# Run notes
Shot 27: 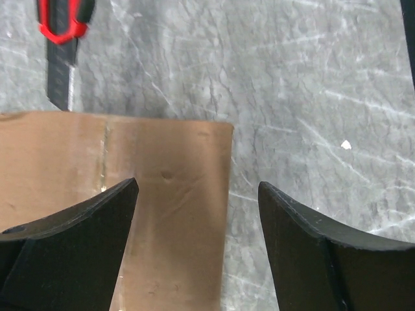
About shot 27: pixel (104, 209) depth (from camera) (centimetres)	10
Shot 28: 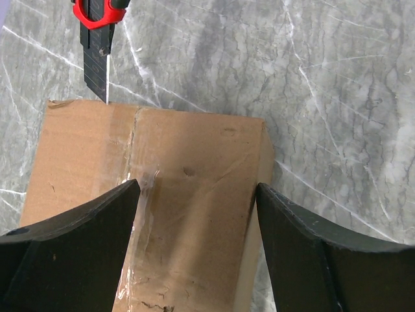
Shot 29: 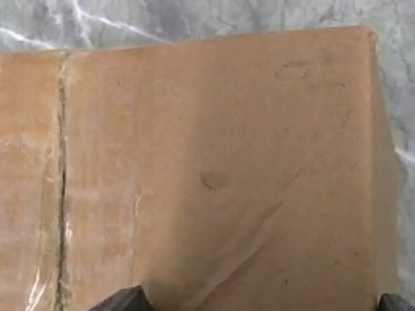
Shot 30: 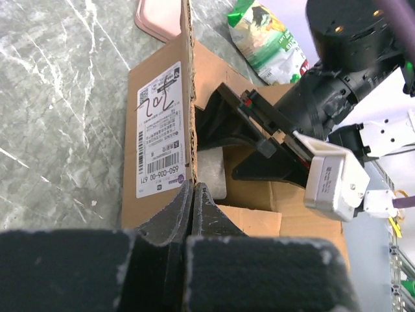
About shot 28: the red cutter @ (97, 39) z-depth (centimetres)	15
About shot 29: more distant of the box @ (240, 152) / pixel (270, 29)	pixel (270, 29)
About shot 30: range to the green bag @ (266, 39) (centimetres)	51
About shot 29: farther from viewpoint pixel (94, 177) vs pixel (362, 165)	pixel (94, 177)
